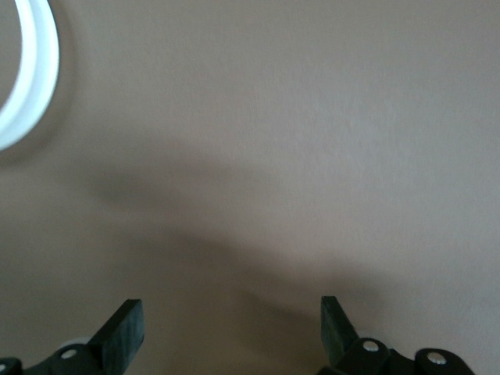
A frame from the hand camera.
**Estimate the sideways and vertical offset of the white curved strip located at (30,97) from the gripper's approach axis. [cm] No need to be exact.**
It's 13 centimetres left and 12 centimetres up in the gripper's frame.

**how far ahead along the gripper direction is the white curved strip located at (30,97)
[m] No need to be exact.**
Still 0.04 metres.

